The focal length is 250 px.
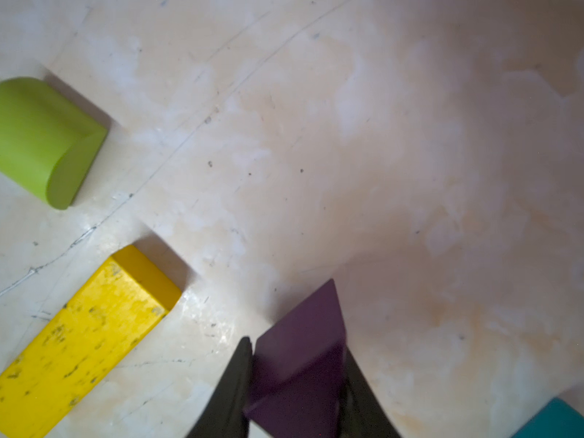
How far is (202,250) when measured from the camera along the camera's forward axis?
4.12 inches

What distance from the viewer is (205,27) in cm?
9.0

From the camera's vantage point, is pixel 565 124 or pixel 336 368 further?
pixel 565 124

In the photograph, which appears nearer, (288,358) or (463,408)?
(288,358)

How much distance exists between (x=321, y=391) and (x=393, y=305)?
56 mm

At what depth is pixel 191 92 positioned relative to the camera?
93 mm

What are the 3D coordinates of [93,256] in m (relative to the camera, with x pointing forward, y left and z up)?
(0.101, 0.085, -0.015)

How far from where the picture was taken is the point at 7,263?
0.099m

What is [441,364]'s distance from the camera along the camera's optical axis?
123 mm

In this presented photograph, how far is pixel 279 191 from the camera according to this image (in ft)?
0.337

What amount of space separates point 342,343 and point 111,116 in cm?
11.3

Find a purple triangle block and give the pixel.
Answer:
(304, 333)

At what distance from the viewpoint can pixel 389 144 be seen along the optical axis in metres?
0.103

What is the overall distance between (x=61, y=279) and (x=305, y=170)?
0.375ft

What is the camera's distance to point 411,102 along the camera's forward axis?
0.331ft

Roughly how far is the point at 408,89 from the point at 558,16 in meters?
0.062

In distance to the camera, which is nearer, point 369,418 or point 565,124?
point 369,418

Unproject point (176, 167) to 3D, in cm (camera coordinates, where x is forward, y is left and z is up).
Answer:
(9.8, 4.7, 2.0)
